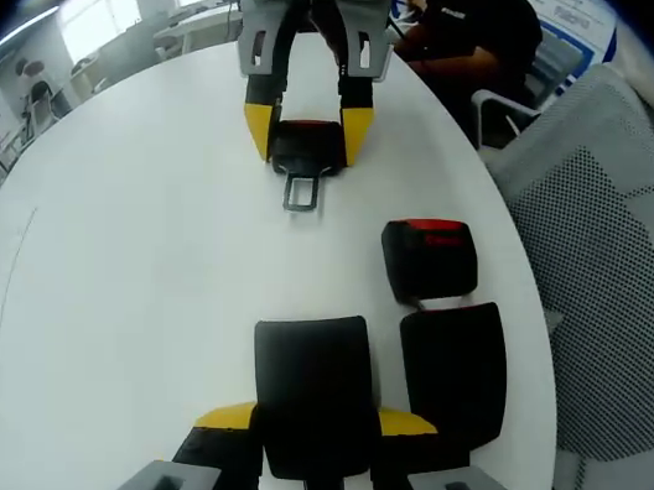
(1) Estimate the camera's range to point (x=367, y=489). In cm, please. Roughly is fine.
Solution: The camera is 9 centimetres from point (x=367, y=489).
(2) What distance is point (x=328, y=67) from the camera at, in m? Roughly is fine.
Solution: The camera is 0.31 metres from point (x=328, y=67).
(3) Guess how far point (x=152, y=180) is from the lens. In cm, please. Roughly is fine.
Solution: I'd estimate 19 centimetres.
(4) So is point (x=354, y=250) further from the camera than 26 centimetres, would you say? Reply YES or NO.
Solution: NO.
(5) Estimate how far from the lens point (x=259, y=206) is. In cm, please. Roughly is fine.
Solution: Looks like 18 centimetres.
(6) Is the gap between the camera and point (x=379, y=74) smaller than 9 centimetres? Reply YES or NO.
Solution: NO.
